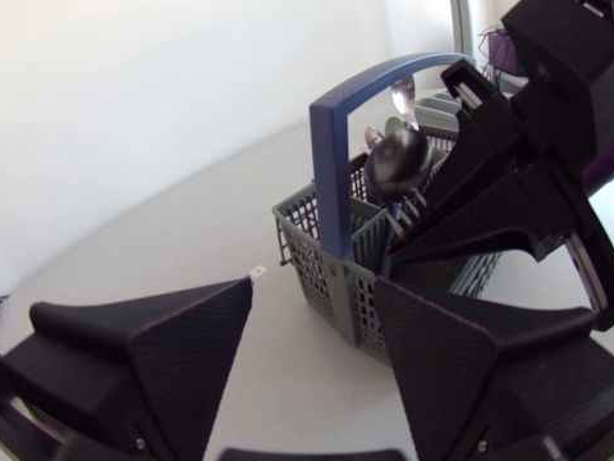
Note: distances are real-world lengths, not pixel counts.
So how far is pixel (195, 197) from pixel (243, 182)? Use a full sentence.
The 3D distance between pixel (195, 197) and pixel (243, 182) comes to 4.0 inches.
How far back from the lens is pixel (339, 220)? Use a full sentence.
From the viewpoint of this photo, pixel (339, 220) is 6.2 inches away.
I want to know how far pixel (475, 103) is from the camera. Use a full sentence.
In this image, the depth of pixel (475, 103) is roughly 5.3 inches.
